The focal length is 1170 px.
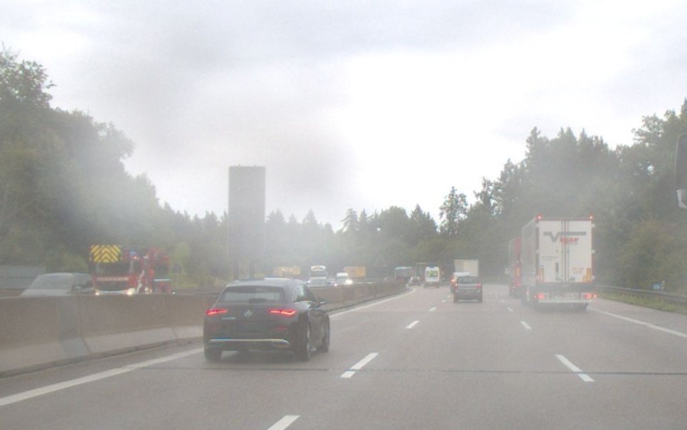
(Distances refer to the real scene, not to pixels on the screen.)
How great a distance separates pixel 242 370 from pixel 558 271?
108ft

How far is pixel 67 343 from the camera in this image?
18.9 meters

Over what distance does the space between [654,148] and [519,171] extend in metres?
5.84

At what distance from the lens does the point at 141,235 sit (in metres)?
66.0

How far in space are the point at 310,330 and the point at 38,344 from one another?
13.3 feet

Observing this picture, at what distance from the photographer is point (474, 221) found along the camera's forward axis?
50243 mm

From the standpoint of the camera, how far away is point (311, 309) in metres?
18.8

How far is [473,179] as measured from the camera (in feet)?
165

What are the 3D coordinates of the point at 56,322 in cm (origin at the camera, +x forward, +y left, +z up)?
(1853, 433, -156)

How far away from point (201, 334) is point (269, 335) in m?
1.07

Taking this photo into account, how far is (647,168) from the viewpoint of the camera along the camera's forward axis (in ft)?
161

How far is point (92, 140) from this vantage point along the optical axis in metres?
65.5

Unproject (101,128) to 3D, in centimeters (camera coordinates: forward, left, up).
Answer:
(6551, 1290, 440)

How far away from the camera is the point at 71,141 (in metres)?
65.3

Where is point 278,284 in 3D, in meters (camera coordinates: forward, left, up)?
(18.80, 1.02, -1.05)

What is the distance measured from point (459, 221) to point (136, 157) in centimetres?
2271

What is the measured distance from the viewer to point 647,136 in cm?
4882
